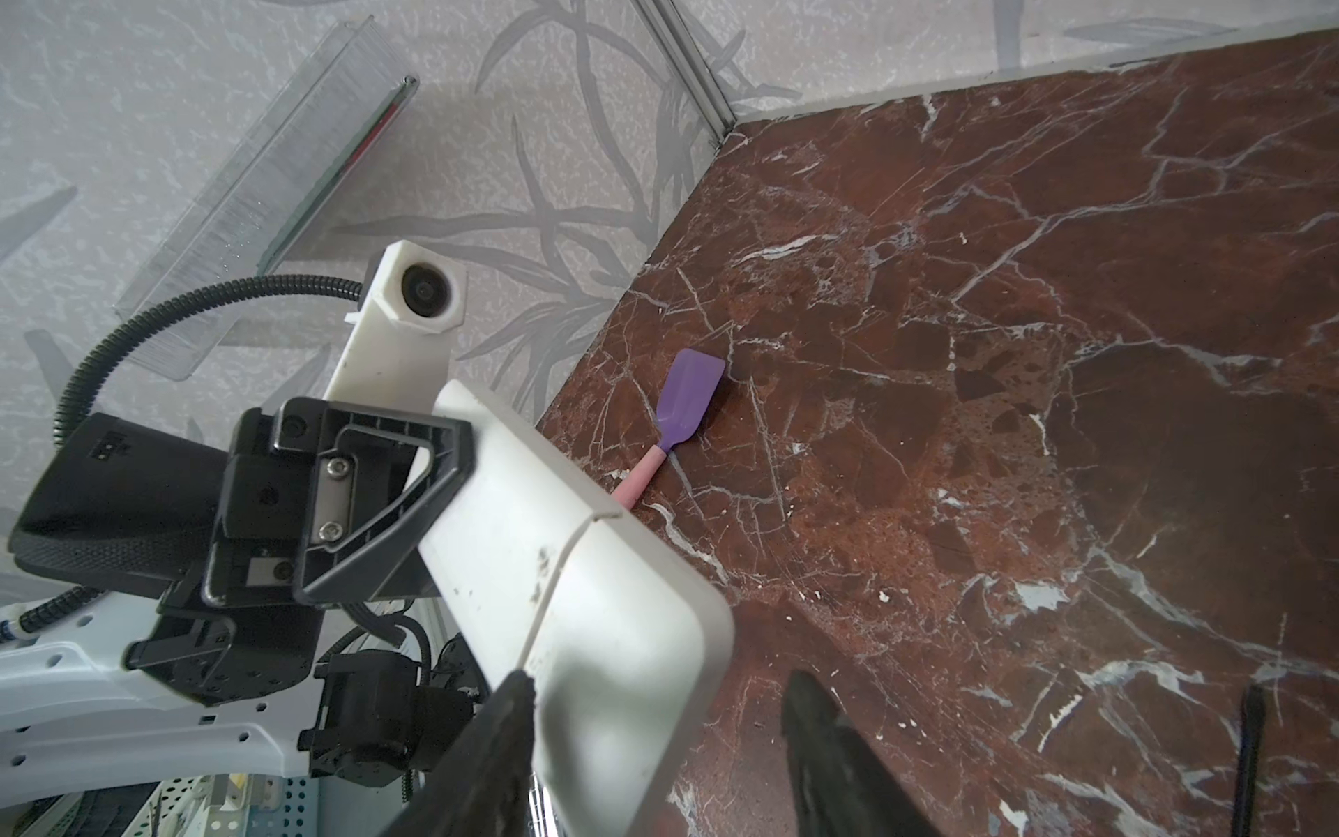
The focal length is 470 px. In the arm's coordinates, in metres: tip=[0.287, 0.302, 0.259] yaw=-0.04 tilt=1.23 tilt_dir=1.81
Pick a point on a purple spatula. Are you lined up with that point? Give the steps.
Purple spatula: pixel (694, 373)
Spot straight below the gripper: (646, 691)
Offset right in the image ≈ -0.105 m, ignoring height (the point only appears right of the landing spot because of the viewpoint)
Offset up in the image ≈ 0.307 m
Image right, in the arm's axes = (cos(yaw), sin(yaw)) = (cos(-0.04), sin(-0.04)) = (0.999, -0.040)
Image up, in the arm's axes = (-sin(yaw), cos(yaw)) = (0.040, 0.999)
Move = offset right × image right + offset up × image up = -0.105 × (0.999, -0.040) + 0.307 × (0.040, 0.999) = (-0.093, 0.311) m
Target = tip + move = (0.287, 0.302) + (-0.093, 0.311) = (0.194, 0.613) m
Length of the move = √((-0.093)² + 0.311²) = 0.325 m
Lined up (within 0.02 m)? 0.325 ≥ 0.02, so no
